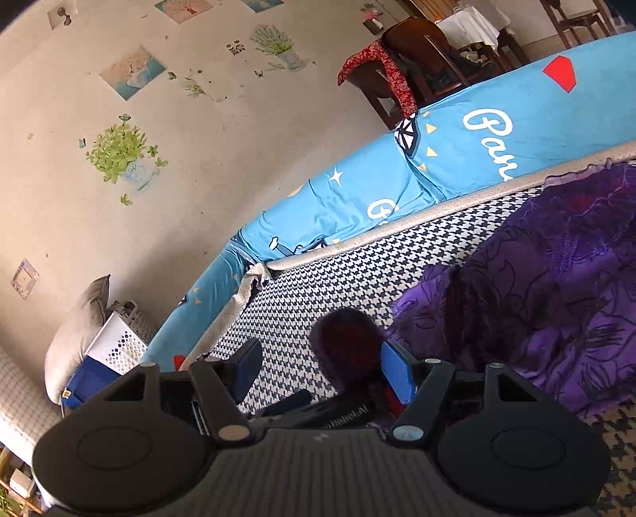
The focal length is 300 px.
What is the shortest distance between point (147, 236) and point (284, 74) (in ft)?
4.109

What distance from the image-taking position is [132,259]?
1218mm

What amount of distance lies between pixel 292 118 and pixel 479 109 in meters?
1.413

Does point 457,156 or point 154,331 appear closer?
point 457,156

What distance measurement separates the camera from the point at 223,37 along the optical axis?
1320 millimetres

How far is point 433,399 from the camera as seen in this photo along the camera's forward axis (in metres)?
0.068

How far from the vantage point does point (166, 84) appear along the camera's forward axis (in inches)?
47.66

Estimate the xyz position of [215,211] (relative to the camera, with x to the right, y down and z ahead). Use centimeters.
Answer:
(-52.5, -32.5, 139.9)

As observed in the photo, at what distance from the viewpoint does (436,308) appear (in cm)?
29.4

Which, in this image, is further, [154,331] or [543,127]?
[154,331]

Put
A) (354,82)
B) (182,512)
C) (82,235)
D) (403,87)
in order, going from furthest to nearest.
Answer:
(354,82)
(403,87)
(82,235)
(182,512)

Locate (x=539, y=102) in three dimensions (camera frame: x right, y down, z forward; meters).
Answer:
(0.338, -0.268, 0.302)

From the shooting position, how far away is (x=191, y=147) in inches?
51.99

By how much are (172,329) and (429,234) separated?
0.740 m

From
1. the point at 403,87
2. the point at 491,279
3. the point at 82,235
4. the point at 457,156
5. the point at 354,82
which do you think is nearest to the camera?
the point at 491,279

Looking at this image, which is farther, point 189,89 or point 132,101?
point 189,89

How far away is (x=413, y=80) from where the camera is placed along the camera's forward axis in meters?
1.264

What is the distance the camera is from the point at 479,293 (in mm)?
275

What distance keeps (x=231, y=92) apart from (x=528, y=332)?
5.705 ft

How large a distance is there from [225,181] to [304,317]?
1.076 m

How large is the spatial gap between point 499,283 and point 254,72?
5.874ft

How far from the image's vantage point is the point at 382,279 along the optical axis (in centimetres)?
51.1

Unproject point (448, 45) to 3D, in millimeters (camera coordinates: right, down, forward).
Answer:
(616, -1104, 995)
